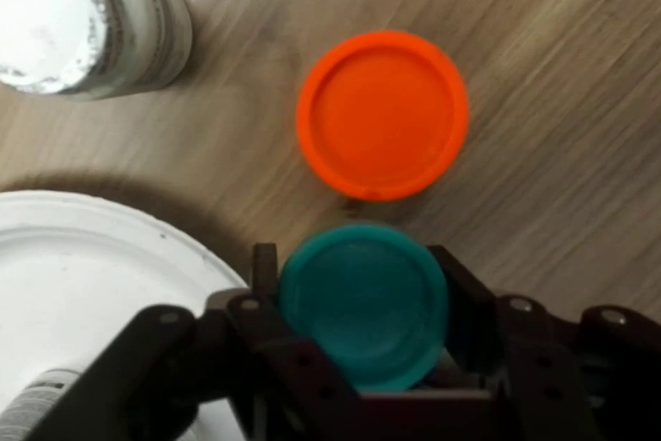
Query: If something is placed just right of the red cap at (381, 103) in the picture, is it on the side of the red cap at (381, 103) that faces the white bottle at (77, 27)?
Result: no
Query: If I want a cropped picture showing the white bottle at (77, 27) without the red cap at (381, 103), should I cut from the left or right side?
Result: right
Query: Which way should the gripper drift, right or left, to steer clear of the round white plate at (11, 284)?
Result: right
